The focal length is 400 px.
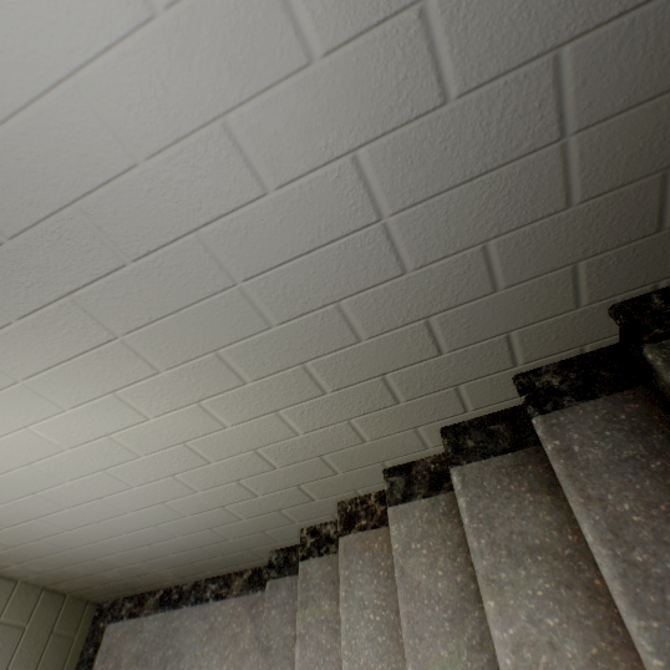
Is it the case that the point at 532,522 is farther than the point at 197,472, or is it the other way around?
the point at 197,472

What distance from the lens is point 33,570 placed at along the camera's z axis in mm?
2334

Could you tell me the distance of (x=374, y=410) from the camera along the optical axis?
1.40 metres

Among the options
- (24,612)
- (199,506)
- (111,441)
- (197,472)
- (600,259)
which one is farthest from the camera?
(24,612)

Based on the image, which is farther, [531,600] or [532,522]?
[532,522]

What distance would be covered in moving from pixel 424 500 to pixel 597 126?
1.29 metres

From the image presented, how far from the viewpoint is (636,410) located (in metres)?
1.05

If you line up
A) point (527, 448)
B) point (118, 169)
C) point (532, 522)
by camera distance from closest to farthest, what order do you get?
point (118, 169) → point (532, 522) → point (527, 448)

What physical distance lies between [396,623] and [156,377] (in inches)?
47.9

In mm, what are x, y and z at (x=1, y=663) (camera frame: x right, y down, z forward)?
(-1812, 1789, 2226)

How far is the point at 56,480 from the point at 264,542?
41.5 inches

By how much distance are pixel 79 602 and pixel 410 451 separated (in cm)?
260

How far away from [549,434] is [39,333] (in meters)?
1.46

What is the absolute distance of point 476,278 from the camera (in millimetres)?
1032

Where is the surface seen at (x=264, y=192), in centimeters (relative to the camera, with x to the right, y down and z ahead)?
(-15, -31, 87)

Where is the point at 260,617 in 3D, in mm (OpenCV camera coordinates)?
(-406, 1557, 2209)

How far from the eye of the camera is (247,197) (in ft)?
2.87

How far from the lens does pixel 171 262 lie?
0.98 m

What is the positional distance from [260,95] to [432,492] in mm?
1400

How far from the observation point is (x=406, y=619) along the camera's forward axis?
1.28 m

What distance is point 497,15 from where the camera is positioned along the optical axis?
2.20ft

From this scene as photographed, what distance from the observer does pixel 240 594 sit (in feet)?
7.71

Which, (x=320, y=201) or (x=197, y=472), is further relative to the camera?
(x=197, y=472)
